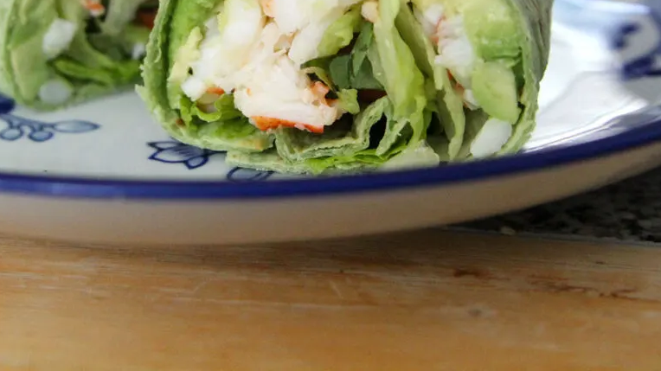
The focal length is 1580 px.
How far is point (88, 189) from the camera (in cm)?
22.7
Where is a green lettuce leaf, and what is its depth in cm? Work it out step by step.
Pixel: (439, 79)
Endpoints: (403, 7), (458, 150)
Span in pixels = √((458 − 403)² + (150 − 7)²) = 153 px
True span ≈ 2.7 cm
Depth = focal length × true span ÷ span in pixels = 1580 × 2.7 ÷ 153 = 27.9 cm
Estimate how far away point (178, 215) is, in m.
0.231
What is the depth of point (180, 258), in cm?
25.6
